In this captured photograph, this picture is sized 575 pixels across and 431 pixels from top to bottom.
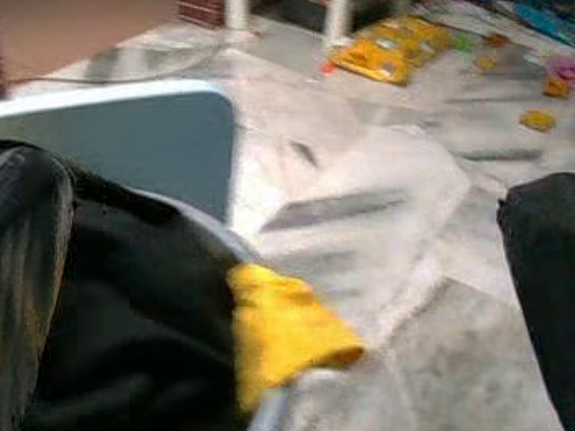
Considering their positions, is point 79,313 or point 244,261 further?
point 244,261

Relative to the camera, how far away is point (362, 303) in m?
1.18

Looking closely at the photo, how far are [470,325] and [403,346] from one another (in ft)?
0.43

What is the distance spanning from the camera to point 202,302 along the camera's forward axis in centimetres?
34.9

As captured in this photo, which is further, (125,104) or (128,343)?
(125,104)

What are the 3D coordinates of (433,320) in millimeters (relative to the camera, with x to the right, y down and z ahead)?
(244, 176, 1163)

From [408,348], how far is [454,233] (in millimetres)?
314

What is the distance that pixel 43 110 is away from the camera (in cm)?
49.5

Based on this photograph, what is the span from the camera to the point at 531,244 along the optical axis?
95mm

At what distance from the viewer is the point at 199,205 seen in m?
0.58

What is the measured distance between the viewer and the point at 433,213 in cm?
138.5

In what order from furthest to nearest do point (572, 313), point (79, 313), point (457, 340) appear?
point (457, 340) → point (79, 313) → point (572, 313)

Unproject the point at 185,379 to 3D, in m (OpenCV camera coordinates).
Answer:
(-0.048, 0.076, 0.310)

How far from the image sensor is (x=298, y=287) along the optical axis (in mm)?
416

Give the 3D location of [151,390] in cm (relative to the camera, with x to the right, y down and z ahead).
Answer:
(-5.9, 7.6, 28.9)

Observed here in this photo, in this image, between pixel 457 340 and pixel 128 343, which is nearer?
pixel 128 343

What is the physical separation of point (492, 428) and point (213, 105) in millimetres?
709

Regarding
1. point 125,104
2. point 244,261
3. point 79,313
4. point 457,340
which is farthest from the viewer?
point 457,340

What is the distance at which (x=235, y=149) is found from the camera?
22.56 inches

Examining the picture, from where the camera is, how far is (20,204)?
8.0cm

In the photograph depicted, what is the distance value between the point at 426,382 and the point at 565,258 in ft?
3.37

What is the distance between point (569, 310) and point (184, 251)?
0.964 ft

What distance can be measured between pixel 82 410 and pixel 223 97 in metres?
0.34
